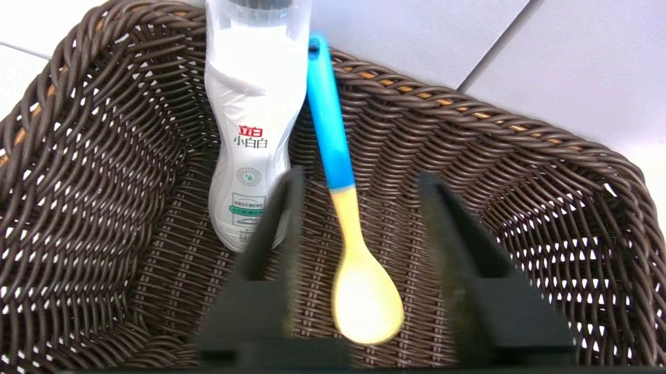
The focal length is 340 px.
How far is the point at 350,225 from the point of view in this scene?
0.197 metres

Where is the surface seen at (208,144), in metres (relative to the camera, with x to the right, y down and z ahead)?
(-0.090, -0.033, 0.245)

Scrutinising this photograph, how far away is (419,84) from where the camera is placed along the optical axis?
0.174 m

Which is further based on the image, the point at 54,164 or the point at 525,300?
the point at 54,164

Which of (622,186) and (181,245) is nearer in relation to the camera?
(622,186)

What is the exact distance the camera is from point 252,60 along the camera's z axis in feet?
0.421

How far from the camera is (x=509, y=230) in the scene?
23.5 centimetres

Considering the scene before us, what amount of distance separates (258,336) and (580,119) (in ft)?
0.620

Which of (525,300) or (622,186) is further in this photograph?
(622,186)

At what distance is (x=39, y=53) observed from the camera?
0.851 feet

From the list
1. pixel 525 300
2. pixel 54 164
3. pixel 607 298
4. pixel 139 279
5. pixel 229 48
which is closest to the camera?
pixel 525 300

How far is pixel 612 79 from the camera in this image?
0.147 meters

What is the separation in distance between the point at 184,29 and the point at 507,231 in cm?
23.8

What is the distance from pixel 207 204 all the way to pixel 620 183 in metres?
0.247

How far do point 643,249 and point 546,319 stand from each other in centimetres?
13.8

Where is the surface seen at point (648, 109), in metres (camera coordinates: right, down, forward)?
(0.149, -0.038, 0.156)

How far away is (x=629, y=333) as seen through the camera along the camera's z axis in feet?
0.514

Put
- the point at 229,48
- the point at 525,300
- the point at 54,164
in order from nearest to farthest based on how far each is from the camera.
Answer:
the point at 525,300 → the point at 229,48 → the point at 54,164

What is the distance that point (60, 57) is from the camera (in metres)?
0.148

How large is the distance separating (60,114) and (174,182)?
3.52 inches

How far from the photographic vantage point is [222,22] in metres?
0.122

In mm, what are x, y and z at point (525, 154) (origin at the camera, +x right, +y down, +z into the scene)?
(105, -19, 182)

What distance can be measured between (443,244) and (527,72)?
0.105m
